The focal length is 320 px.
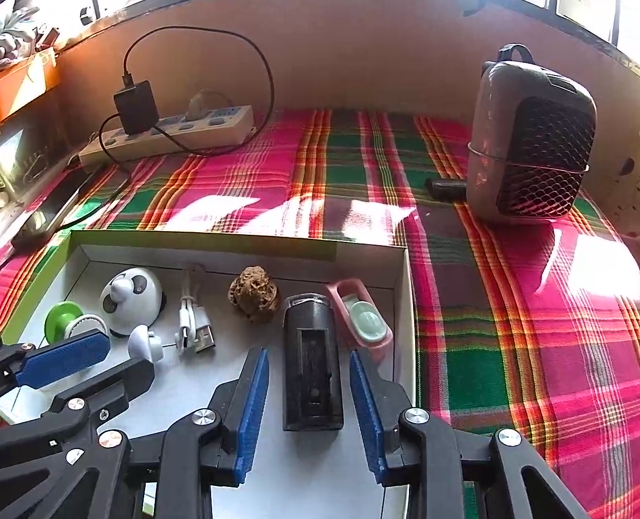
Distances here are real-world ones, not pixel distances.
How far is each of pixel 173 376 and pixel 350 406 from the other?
0.094 metres

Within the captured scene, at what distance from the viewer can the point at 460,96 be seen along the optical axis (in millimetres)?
371

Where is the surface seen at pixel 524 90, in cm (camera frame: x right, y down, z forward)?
(13.5, -11.3, 15.2)

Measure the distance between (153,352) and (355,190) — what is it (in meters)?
0.200

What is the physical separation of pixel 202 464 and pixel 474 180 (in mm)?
243

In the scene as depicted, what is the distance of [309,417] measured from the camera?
0.116 m

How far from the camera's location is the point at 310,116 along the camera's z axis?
0.392m

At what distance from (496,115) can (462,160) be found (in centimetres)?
14.3

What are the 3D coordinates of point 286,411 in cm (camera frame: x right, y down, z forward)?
(-1.4, 6.4, 12.2)

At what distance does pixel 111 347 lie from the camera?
0.510 feet

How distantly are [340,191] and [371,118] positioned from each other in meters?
0.188

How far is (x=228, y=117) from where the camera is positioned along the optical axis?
338 mm

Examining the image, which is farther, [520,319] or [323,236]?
[323,236]

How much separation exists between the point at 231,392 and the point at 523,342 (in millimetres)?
166

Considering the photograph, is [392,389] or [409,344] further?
[409,344]

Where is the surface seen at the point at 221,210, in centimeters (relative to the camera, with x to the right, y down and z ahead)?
(-7.9, -4.0, 24.2)

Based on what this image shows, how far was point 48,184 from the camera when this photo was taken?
0.346 m

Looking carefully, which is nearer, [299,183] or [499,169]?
[499,169]

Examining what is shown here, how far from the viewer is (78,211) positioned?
0.268 m

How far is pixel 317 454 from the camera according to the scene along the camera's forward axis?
12.1 cm

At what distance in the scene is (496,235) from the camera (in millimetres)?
222

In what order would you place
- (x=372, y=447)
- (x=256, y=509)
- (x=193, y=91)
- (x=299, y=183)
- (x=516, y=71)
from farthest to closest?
(x=193, y=91) > (x=299, y=183) > (x=516, y=71) > (x=256, y=509) > (x=372, y=447)

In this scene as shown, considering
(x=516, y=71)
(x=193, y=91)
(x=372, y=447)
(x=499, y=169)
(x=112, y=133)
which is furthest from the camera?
(x=193, y=91)
